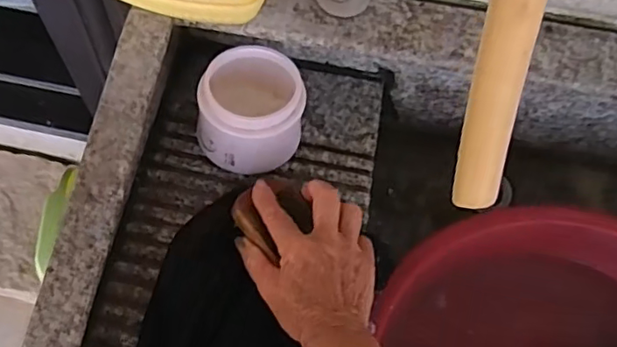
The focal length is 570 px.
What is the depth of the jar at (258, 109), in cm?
52.9
